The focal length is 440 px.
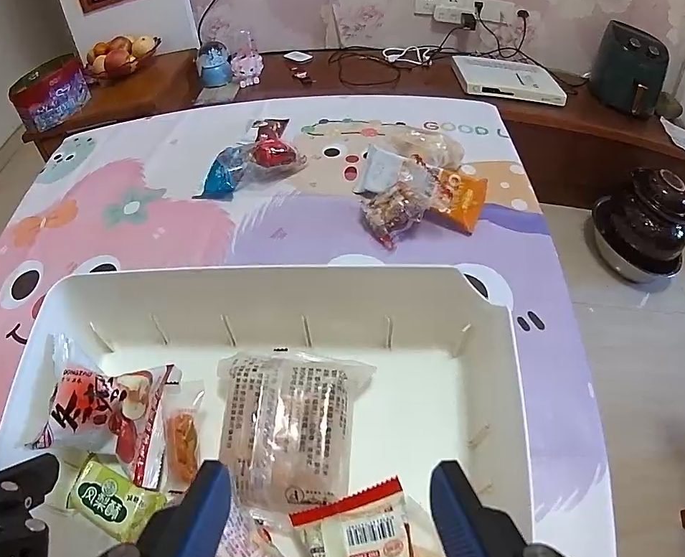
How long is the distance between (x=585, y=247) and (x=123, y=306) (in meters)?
1.388

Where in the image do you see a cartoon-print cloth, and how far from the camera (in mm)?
(271, 220), 420 mm

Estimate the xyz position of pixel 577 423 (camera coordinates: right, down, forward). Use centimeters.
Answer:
(17.7, 10.0, 27.9)

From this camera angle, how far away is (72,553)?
22.4cm

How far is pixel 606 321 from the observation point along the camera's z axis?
111.3 centimetres

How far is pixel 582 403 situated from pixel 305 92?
1.153m

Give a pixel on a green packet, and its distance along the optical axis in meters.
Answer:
(113, 500), 0.238 meters

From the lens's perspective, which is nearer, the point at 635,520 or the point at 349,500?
the point at 349,500

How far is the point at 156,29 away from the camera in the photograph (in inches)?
48.36

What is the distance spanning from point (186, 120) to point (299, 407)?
1.573ft

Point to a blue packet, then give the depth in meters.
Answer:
(224, 174), 0.443 meters

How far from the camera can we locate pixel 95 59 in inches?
43.65

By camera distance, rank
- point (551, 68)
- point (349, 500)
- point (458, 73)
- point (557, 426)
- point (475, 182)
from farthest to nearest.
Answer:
point (551, 68) → point (458, 73) → point (475, 182) → point (557, 426) → point (349, 500)

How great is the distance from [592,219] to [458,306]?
1253 mm

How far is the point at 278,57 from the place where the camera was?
1.395 metres

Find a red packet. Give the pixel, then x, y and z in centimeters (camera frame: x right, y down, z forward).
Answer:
(275, 152), at (-6.8, -13.3, 44.1)

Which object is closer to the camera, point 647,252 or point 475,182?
point 475,182

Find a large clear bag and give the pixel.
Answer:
(289, 428)

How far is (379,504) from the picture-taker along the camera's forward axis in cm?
22.2

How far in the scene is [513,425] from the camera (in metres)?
0.206

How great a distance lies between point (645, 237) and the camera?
3.559 feet

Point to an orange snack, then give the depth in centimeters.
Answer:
(183, 436), 26.0 centimeters

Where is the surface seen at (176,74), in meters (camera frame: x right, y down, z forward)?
(-0.486, -0.636, 1.159)
